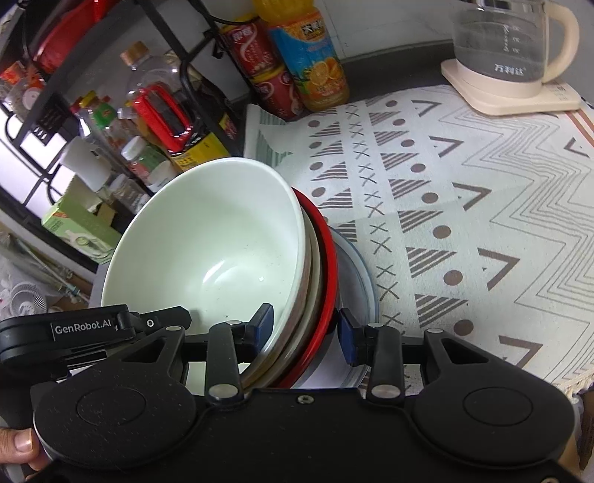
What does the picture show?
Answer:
A black gripper holds a stack of nested bowls on a table with a patterned cloth, with a glass pot, bottles and cans around it.
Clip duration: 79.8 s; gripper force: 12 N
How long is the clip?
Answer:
The clip lasts 79.8 s.
Note to self: check how much farther the patterned cloth near (464, 208) is from the camera than the green bowl near (208, 241).
Answer:
4.9 cm
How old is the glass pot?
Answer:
I can't tell the glass pot's age from the photo.
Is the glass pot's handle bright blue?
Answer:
No, the glass pot's handle is cream-coloured.
